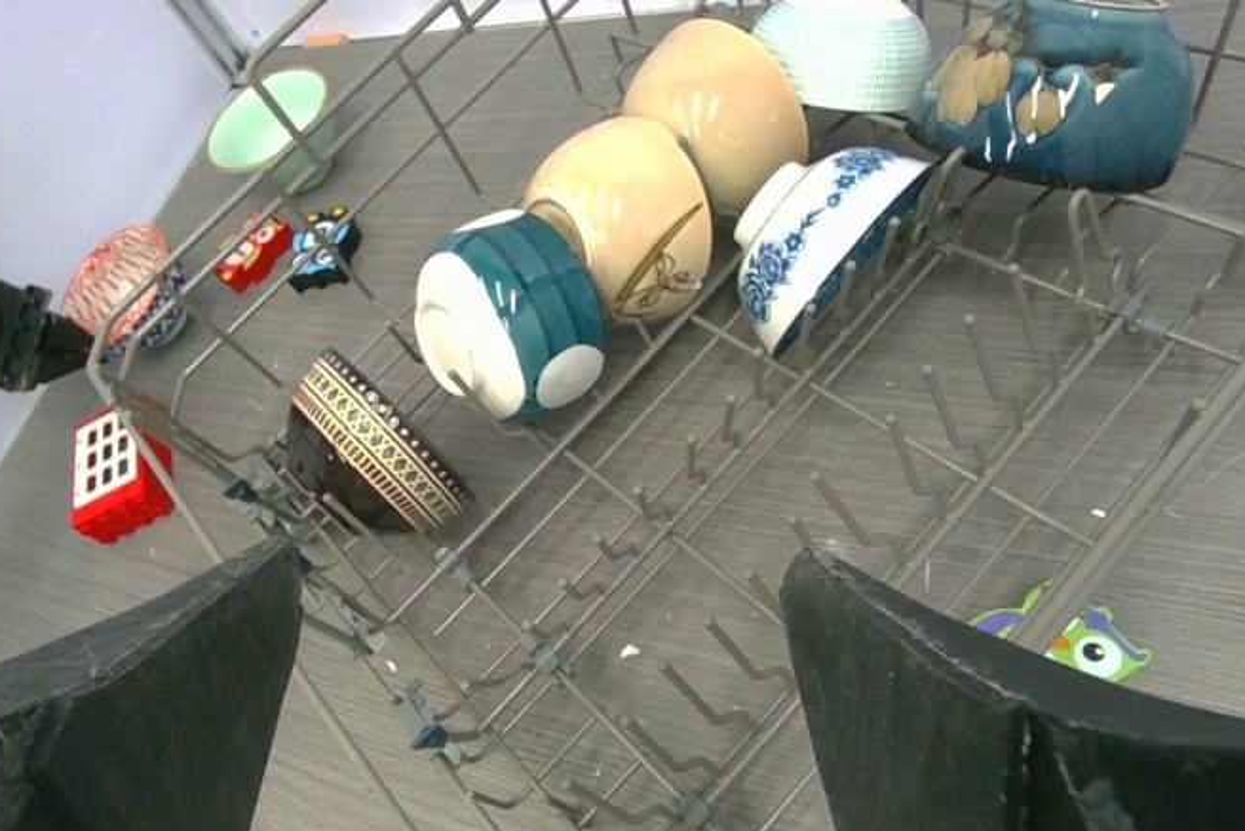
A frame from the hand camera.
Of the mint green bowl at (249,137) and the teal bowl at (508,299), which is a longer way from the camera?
The mint green bowl is further.
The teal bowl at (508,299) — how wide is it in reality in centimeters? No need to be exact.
About 10 cm across.
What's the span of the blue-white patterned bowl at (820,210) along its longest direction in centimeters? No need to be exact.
I'd guess 9 cm.
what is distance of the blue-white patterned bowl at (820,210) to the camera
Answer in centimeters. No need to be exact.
It's roughly 37 cm from the lens.
